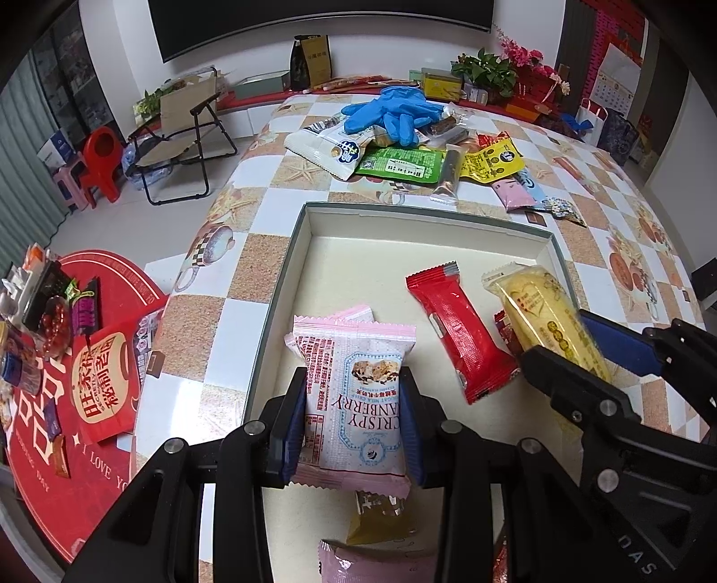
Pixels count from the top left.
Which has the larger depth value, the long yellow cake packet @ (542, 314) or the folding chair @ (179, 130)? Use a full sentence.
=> Comparing the folding chair @ (179, 130) and the long yellow cake packet @ (542, 314), the more distant object is the folding chair.
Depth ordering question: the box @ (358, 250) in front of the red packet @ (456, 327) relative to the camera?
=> No.
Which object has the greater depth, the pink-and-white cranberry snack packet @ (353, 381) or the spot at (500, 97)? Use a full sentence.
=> Of the pink-and-white cranberry snack packet @ (353, 381) and the spot at (500, 97), the more remote from the camera is the spot at (500, 97).
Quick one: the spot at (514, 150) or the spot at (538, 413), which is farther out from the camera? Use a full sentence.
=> Ranking the spot at (538, 413) and the spot at (514, 150) by depth, the farther comes out as the spot at (514, 150).
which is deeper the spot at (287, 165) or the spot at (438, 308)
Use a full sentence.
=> Seen from the camera, of the spot at (287, 165) and the spot at (438, 308) the further one is the spot at (287, 165).
